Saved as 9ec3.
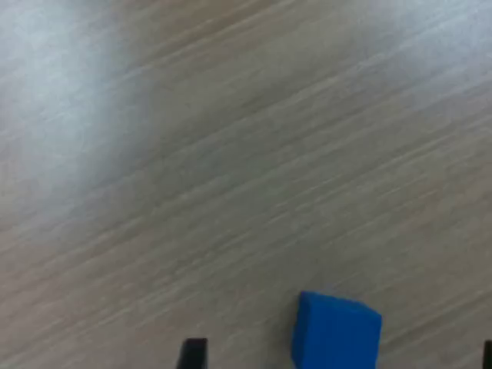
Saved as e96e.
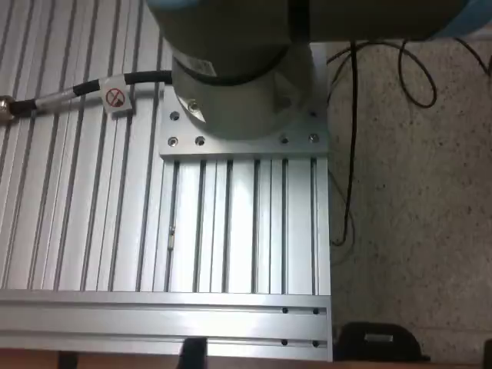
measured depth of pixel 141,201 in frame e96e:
52.8 cm
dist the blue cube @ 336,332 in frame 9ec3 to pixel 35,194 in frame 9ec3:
12.7 cm
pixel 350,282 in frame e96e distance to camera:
126.4 cm
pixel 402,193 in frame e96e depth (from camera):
132.5 cm
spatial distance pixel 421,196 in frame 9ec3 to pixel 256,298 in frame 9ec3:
7.9 cm
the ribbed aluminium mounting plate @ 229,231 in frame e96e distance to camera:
50.5 cm
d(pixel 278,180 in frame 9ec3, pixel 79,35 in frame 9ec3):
10.0 cm
